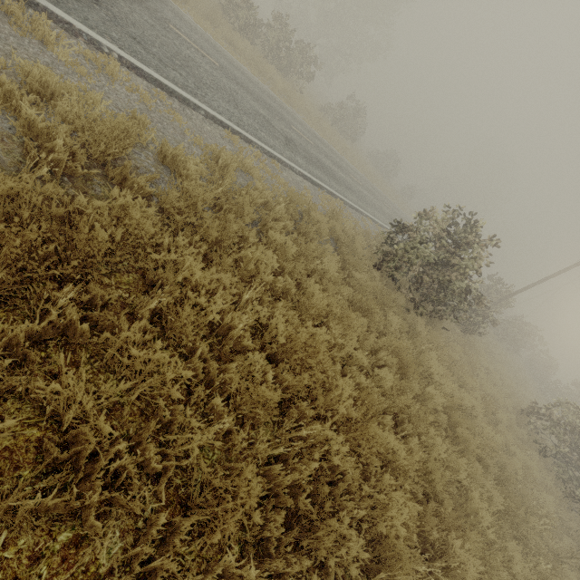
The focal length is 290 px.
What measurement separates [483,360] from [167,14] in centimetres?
1864

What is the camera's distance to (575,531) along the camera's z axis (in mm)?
8664

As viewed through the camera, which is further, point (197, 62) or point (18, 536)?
point (197, 62)

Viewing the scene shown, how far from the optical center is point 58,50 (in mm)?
4445

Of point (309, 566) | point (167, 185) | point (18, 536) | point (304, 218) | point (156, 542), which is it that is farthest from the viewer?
point (304, 218)

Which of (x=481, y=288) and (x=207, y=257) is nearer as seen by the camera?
(x=207, y=257)

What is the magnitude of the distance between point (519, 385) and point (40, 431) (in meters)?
25.2

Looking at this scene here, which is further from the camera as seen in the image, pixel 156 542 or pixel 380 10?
pixel 380 10

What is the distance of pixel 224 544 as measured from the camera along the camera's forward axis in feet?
8.20

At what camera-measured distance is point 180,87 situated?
6.62 meters

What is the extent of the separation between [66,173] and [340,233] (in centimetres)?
656

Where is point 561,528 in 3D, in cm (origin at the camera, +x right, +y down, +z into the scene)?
(806, 709, 861)

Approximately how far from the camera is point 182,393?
3.03 metres

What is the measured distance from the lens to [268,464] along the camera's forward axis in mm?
3291

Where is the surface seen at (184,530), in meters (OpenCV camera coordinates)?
(-0.81, 1.84, 2.21)

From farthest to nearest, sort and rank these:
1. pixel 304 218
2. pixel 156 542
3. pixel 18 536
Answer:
pixel 304 218, pixel 156 542, pixel 18 536

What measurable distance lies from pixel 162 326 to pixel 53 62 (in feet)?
14.1

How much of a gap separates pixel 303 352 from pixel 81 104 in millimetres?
4345

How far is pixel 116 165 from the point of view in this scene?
157 inches

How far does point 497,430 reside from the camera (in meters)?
8.80

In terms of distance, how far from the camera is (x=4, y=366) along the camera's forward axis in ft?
6.84
